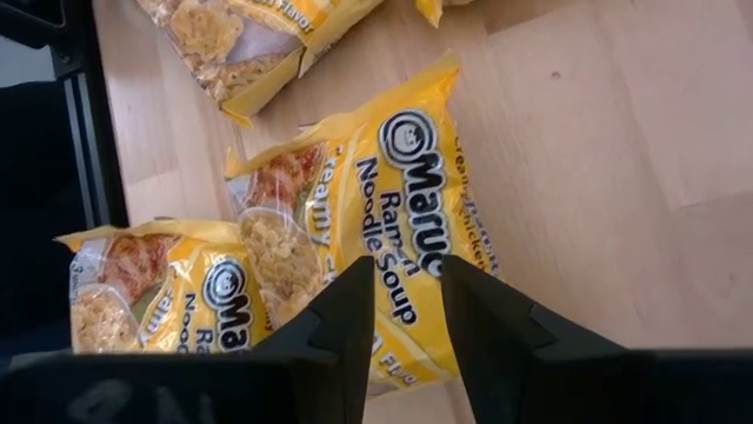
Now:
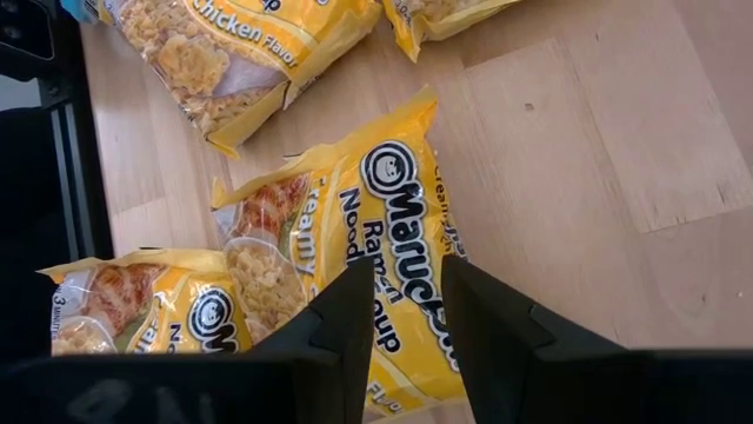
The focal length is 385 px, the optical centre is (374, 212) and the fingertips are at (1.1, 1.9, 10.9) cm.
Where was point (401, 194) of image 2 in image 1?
[419, 165]
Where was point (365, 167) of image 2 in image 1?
[383, 136]
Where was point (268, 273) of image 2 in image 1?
[283, 244]
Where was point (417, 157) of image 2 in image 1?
[437, 126]
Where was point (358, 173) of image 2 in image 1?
[376, 142]
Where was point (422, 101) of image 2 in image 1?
[444, 68]
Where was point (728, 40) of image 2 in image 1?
out of view
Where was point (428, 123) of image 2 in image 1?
[450, 90]
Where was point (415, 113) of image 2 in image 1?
[437, 80]
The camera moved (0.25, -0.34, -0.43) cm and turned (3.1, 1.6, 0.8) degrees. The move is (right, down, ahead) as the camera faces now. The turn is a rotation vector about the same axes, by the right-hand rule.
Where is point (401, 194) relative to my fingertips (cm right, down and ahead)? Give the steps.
Same point in image 1: (419, 165)
Lens distortion: small
Without the rotation = (419, 165) rotated by (-3.1, -1.6, -0.8) degrees = (407, 186)
Disparity in y = 186 - 194 = -8 px, too small to triangulate
Depth by eye ~ 15.6 cm
Right of the camera = (x - centre x) * depth / focal length = (401 - 374) * 15.6 / 385 = 1.1 cm
Down from the camera = (y - centre y) * depth / focal length = (194 - 212) * 15.6 / 385 = -0.7 cm
From the fingertips = (right, down, depth) - fingertips = (1.1, -0.7, 15.6) - (1.1, 1.9, 10.9) = (0.0, -2.6, 4.7) cm
Would the fingertips close on that exact spot? no
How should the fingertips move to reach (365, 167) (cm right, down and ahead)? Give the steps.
Same point in image 1: (383, 136)
Lens distortion: small
Without the rotation = (383, 136) rotated by (-3.1, -1.6, -0.8) degrees = (371, 157)
Disparity in y = 157 - 167 = -10 px
Pixels from centre = 157 - 212 = -55 px
Depth = (focal length * move down - pixels from centre * move ahead) / disparity = (385 * (-0.34) - (-55) * (-0.43)) / (-10) = (-130.9 - 23.65) / (-10) = -154.55 / (-10) = 15.5 cm
Right of the camera = (x - centre x) * depth / focal length = (365 - 374) * 15.5 / 385 = -0.4 cm
Down from the camera = (y - centre y) * depth / focal length = (167 - 212) * 15.5 / 385 = -1.8 cm
From the fingertips = (right, down, depth) - fingertips = (-0.4, -1.8, 15.5) - (1.1, 1.9, 10.9) = (-1.5, -3.7, 4.6) cm
Would the fingertips close on that exact spot? no
